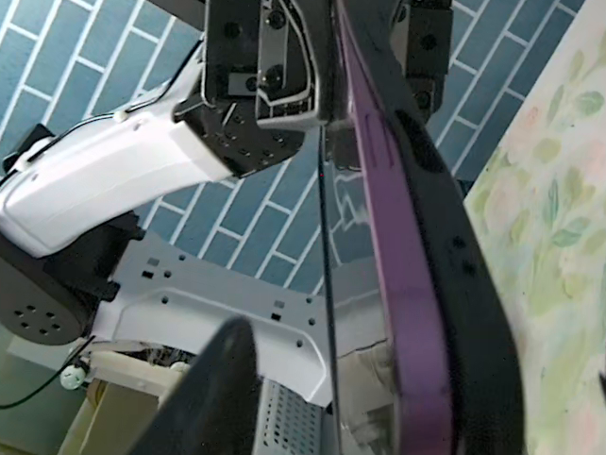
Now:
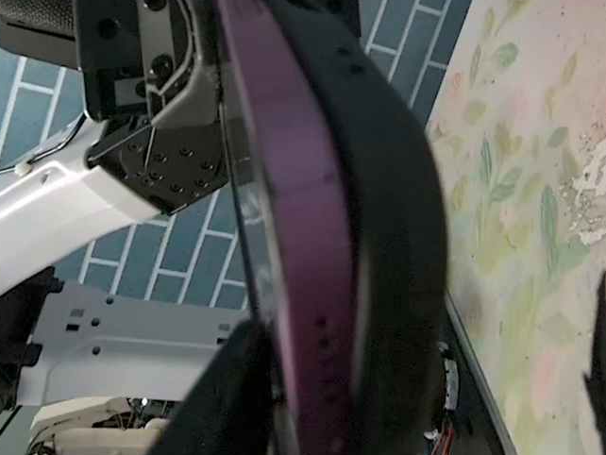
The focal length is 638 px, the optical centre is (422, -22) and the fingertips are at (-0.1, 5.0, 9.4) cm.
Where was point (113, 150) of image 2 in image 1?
[197, 108]
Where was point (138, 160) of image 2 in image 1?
[217, 120]
